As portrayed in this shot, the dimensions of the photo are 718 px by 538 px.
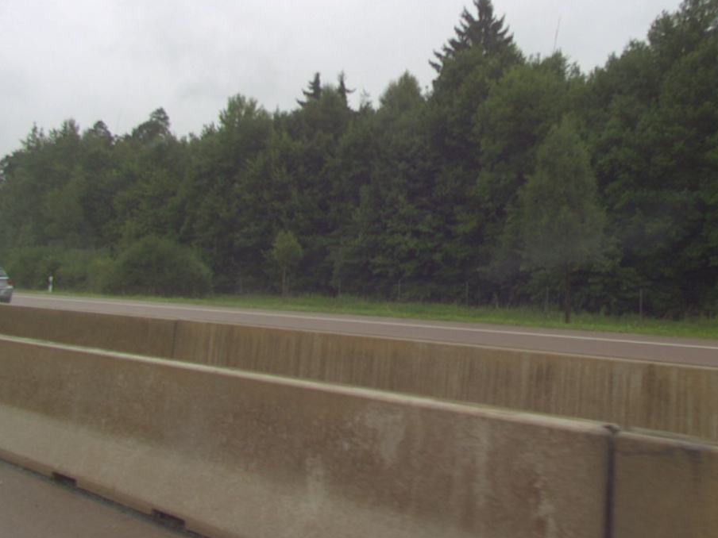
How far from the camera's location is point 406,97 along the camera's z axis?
71.2 metres

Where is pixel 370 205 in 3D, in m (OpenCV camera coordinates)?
(0.84, -4.47, 57.25)

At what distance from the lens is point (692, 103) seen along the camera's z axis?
41.9 meters

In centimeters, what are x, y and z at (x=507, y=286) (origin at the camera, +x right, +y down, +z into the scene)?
(927, 106, 4939)

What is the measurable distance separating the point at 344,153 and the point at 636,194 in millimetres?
26004

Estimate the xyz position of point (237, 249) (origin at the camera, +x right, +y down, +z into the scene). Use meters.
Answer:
(-10.12, -1.59, 66.63)

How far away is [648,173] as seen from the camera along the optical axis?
42314mm

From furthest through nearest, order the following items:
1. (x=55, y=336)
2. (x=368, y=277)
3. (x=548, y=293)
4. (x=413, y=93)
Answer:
(x=413, y=93), (x=368, y=277), (x=548, y=293), (x=55, y=336)

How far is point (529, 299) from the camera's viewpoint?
2033 inches

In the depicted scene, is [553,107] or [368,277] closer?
[553,107]

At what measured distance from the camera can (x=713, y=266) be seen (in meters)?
40.1

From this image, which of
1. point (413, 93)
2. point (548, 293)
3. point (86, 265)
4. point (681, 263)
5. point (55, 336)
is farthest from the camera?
point (413, 93)

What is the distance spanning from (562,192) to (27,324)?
2715 centimetres

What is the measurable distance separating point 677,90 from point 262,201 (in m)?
36.1

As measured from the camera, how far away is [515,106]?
48472 millimetres

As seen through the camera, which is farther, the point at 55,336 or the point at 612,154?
the point at 612,154

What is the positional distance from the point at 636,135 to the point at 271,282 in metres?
33.3

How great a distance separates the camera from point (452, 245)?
52390 mm

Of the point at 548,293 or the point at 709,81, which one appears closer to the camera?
the point at 709,81

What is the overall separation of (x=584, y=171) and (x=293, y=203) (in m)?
31.9

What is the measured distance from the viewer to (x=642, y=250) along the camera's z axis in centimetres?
4251

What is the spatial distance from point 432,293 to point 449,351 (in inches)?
1489

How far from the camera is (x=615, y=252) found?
139 feet
